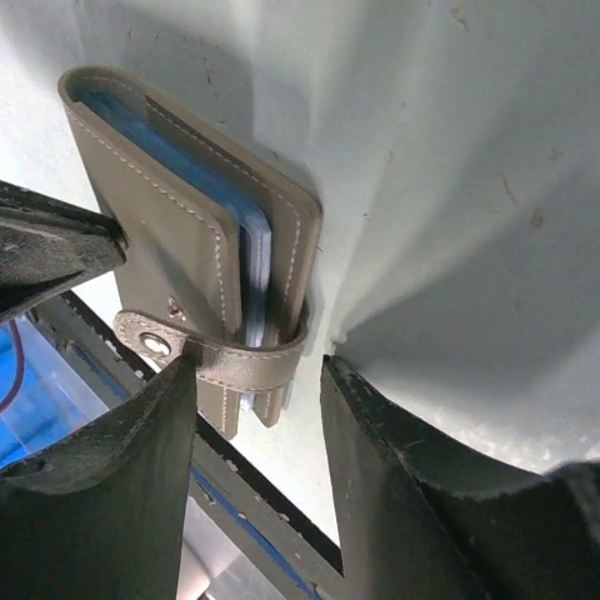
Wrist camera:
What is the lateral distance, with direction, from the gripper tips to the wallet in cm? Answer in a sentence. The sideways correction needed to align the end effector with the wallet is 0.8 cm to the left.
Need depth of the wallet from the camera. Measure in cm. Answer in a sentence. The camera is separated from the wallet by 11.5 cm.
